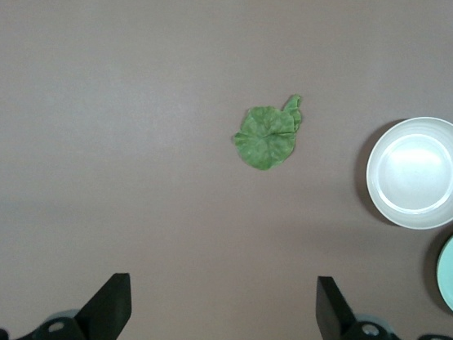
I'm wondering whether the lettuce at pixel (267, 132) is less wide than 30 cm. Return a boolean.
True
